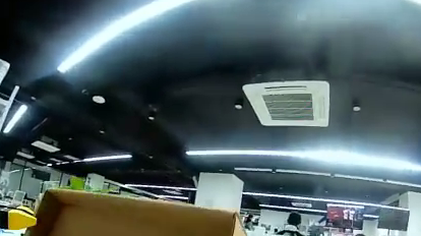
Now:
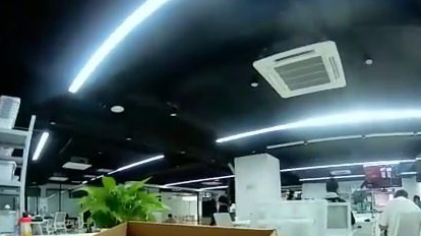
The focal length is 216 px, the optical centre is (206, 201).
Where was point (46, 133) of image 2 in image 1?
[24, 107]
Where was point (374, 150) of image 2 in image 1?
[340, 189]
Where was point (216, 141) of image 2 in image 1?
[185, 153]
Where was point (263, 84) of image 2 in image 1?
[247, 108]
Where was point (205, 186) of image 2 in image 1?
[165, 194]
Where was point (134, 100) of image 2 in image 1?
[118, 94]
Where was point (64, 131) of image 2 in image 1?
[42, 109]
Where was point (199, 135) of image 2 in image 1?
[171, 144]
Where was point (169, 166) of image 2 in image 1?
[134, 167]
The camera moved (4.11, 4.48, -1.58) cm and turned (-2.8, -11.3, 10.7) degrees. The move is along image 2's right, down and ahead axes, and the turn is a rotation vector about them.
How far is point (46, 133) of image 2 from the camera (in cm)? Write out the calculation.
In image 1: (24, 107)
Lens distortion: too large to triangulate
Depth by eye ≈ 340.1 cm
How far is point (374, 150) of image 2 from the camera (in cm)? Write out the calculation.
In image 1: (340, 189)
Lens distortion: too large to triangulate
Depth by eye ≈ 400.7 cm
